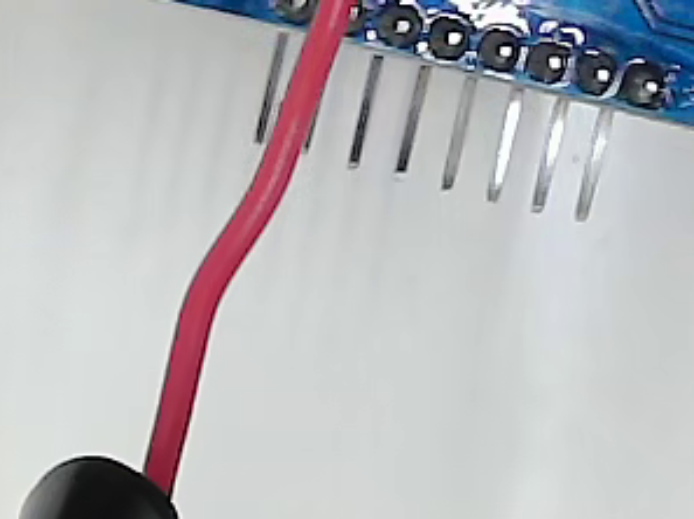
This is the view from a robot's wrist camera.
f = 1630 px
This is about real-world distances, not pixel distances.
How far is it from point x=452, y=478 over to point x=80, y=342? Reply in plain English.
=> The 3D distance between point x=452, y=478 and point x=80, y=342 comes to 6.2 cm.
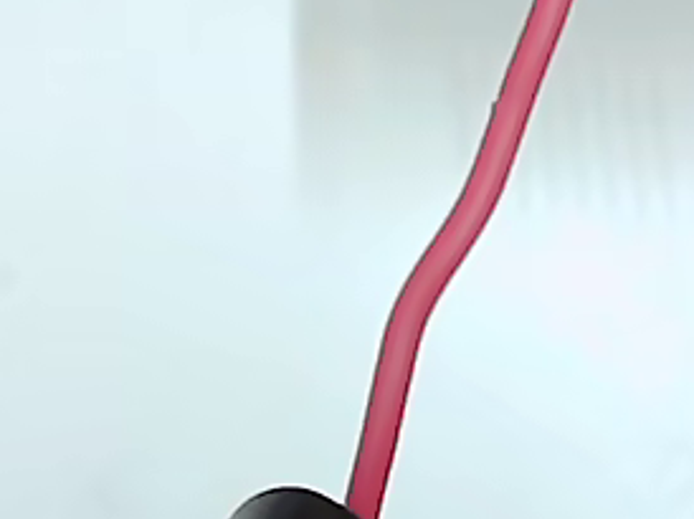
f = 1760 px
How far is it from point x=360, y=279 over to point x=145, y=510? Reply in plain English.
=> The 3D distance between point x=360, y=279 and point x=145, y=510 comes to 5.8 cm.
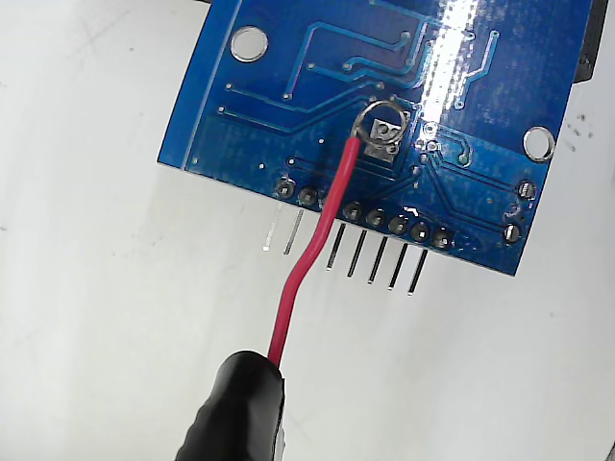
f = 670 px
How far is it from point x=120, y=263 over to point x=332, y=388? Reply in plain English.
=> The 3D distance between point x=120, y=263 and point x=332, y=388 comes to 8.9 cm.
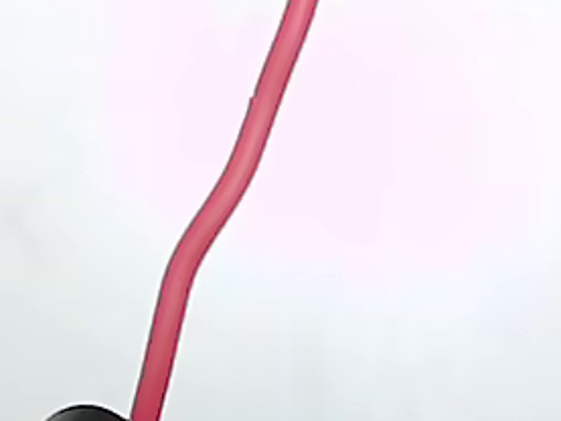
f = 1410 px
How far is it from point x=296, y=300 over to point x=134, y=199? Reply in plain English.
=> The 3D distance between point x=296, y=300 and point x=134, y=199 comes to 3.5 cm.
